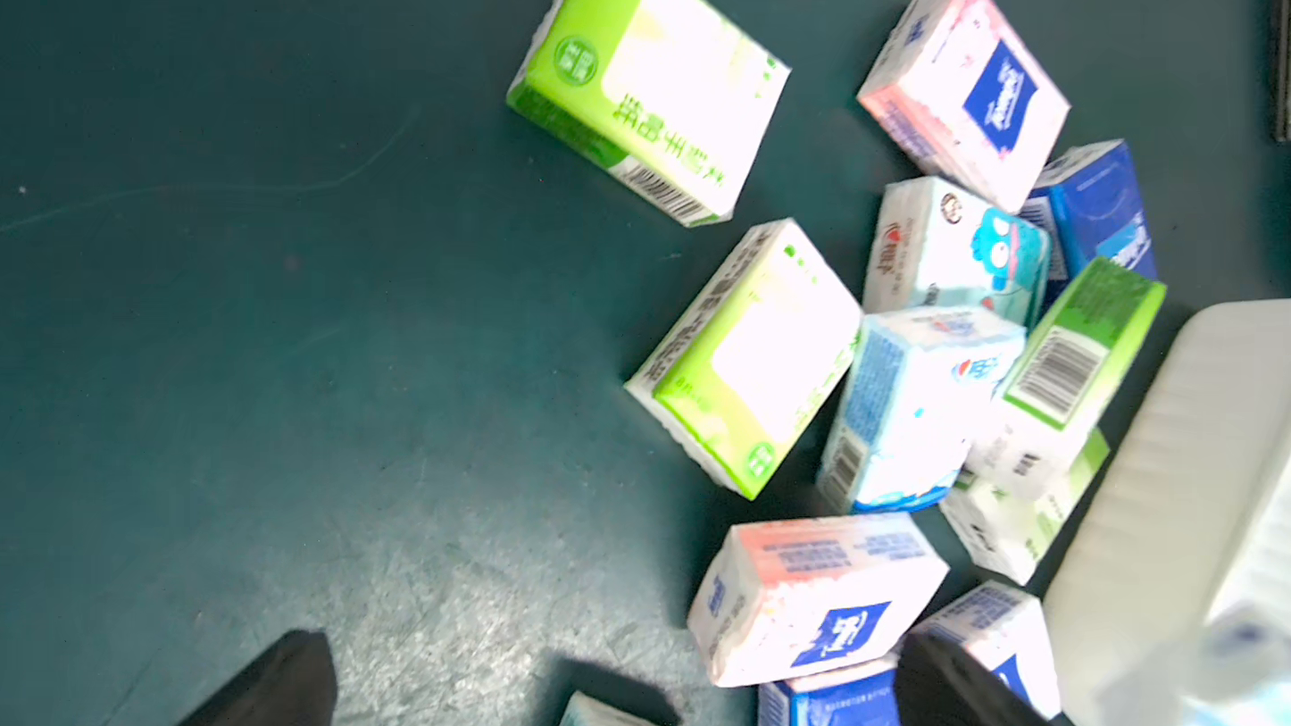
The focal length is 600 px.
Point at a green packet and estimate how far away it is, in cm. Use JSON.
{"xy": [646, 78], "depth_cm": 17.1}
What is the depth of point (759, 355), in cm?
19.0
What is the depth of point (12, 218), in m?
0.144
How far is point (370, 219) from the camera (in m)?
0.172
